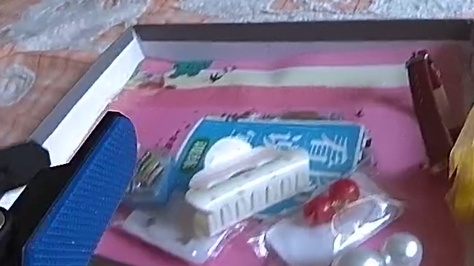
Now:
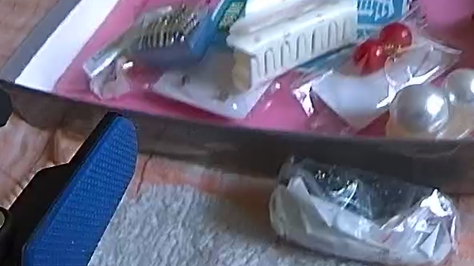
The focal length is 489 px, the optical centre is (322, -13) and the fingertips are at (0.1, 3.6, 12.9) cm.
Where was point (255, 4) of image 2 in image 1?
[214, 158]
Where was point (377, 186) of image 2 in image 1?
out of view
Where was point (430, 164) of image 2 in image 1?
out of view
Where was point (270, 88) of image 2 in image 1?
[228, 234]
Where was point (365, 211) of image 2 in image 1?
out of view
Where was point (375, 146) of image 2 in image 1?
out of view
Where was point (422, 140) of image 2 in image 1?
out of view
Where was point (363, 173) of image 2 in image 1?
out of view
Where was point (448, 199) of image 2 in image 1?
out of view
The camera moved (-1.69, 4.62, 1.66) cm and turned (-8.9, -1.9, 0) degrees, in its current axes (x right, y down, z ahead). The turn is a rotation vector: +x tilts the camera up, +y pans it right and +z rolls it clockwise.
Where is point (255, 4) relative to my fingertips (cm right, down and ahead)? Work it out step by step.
Match in image 1: (214, 158)
Lens distortion: too large to triangulate
Depth by eye ≈ 25.6 cm
Right of the camera = (x - centre x) * depth / focal length = (255 - 322) * 25.6 / 489 = -3.5 cm
Down from the camera = (y - centre y) * depth / focal length = (4 - (-13)) * 25.6 / 489 = 0.9 cm
Offset = (right, down, depth) - fingertips = (-3.5, 0.9, 25.6) - (0.1, 3.6, 12.9) = (-3.6, -2.7, 12.7) cm
Between the fingers? no
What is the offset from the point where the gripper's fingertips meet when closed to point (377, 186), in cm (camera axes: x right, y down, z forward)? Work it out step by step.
Match in image 1: out of view, so can't triangulate
Depth by eye ≈ 17.8 cm
Right of the camera ≈ 2.1 cm
Down from the camera ≈ 7.7 cm
Offset = (right, down, depth) - fingertips = (2.1, 7.7, 17.8) - (0.1, 3.6, 12.9) = (2.0, 4.1, 4.9) cm
Between the fingers? no
